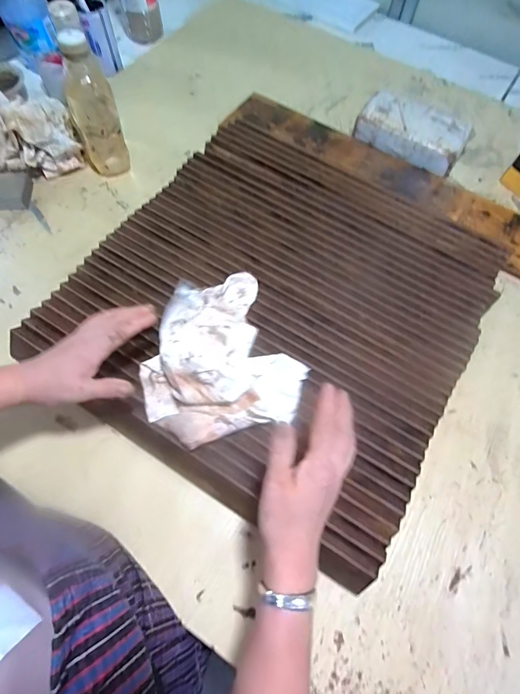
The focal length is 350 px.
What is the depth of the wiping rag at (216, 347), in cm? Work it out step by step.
Opposite edges: (231, 274), (230, 434)
Physical span: about 21.4 cm
Span in pixels = sqrt((231 - 230)^2 + (434 - 274)^2) = 160 px
Depth = focal length * physical span / span in pixels = 350 * 21.4 / 160 = 46.8 cm
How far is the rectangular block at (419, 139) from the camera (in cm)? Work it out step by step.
Opposite edges: (362, 108), (462, 153)
Physical span: about 21.9 cm
Span in pixels = sqrt((462 - 362)^2 + (153 - 108)^2) = 110 px
Depth = focal length * physical span / span in pixels = 350 * 21.9 / 110 = 69.7 cm
